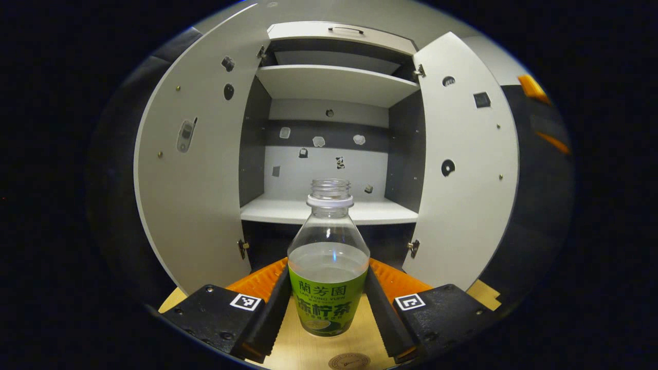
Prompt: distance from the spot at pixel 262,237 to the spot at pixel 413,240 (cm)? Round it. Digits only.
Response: 52

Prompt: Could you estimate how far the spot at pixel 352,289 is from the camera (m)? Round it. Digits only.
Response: 0.09

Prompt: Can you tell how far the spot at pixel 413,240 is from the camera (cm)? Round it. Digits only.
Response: 38

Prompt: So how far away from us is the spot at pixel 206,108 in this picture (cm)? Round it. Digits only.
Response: 17

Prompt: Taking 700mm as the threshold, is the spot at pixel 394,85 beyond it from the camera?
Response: No.

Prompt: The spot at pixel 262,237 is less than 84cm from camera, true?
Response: Yes.

